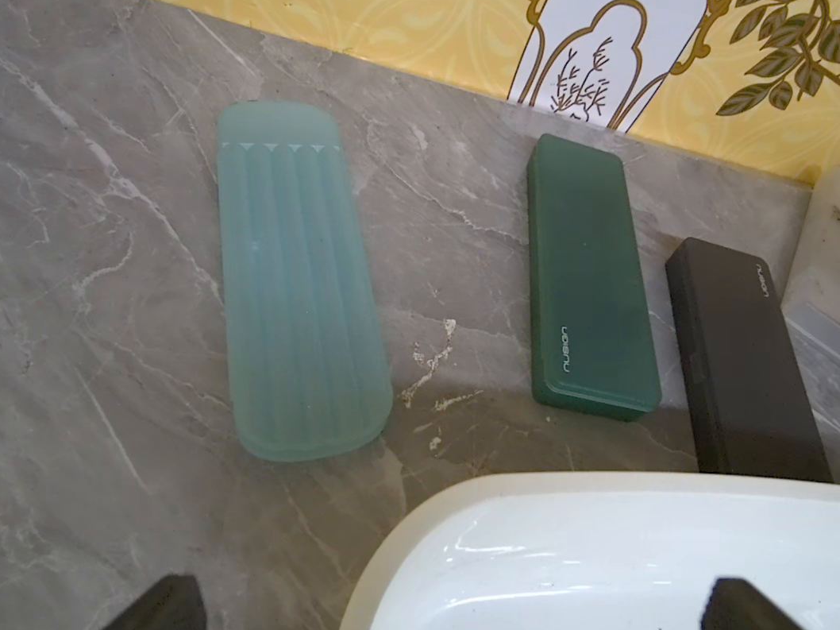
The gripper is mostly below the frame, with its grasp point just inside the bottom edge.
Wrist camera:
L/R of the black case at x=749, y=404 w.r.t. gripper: right
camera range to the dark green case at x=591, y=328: 312 mm
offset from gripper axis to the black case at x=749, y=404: 180 mm to the right; 103 mm down
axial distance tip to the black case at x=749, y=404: 193 mm
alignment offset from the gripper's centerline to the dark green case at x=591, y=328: 85 mm to the right; 64 mm down
